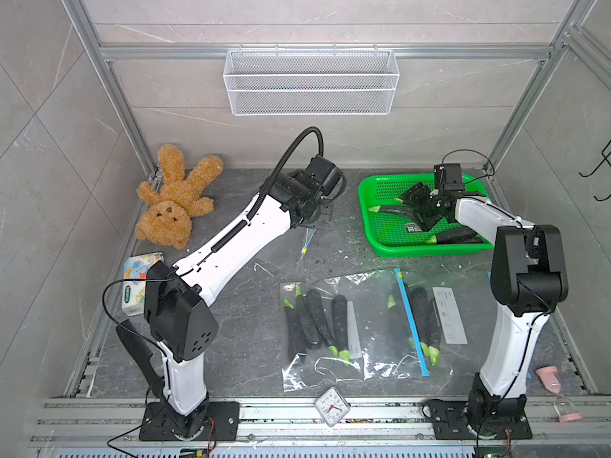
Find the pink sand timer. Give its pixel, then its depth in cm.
(550, 376), 79.8 cm
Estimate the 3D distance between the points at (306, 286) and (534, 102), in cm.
84.7
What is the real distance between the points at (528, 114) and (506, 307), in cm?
74.1
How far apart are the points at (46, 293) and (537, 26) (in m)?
1.324
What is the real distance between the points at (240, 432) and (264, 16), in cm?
94.8
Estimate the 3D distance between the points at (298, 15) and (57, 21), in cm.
56.4
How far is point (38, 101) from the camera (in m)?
0.750
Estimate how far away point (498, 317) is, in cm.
61.6
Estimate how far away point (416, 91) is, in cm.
104.6
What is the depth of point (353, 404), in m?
0.785
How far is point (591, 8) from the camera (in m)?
0.844
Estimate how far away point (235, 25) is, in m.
0.893
